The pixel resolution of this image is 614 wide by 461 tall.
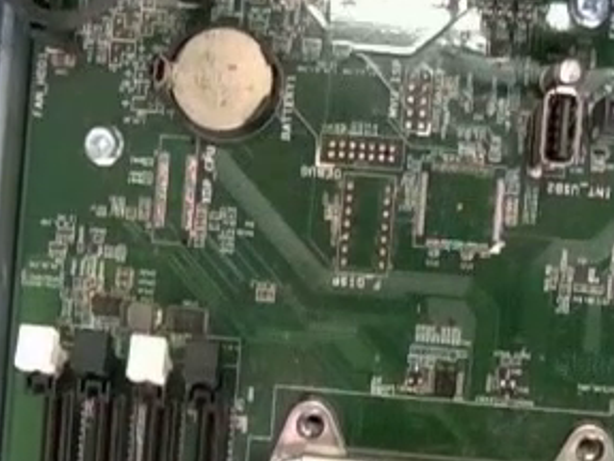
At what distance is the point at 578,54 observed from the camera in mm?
167

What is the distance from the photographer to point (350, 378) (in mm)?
168

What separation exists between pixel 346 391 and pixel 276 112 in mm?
58

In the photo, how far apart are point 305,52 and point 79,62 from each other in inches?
1.80

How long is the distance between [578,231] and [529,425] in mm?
40

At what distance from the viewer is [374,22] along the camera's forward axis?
17.2cm

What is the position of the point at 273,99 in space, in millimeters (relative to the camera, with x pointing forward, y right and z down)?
(169, -6, -25)

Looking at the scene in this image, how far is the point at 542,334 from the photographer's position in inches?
6.48

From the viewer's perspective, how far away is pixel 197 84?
0.17 m

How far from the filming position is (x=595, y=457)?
16.2 centimetres

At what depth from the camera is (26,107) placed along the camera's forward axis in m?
0.18

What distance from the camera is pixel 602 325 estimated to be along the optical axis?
0.16 meters

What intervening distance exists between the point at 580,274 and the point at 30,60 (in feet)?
0.39

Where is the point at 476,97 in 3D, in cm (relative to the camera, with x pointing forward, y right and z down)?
(16.9, 3.4, -2.6)

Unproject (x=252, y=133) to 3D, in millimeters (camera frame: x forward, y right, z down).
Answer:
(173, -11, -19)

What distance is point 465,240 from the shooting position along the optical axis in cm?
16.7

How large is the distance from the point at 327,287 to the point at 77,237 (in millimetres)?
51
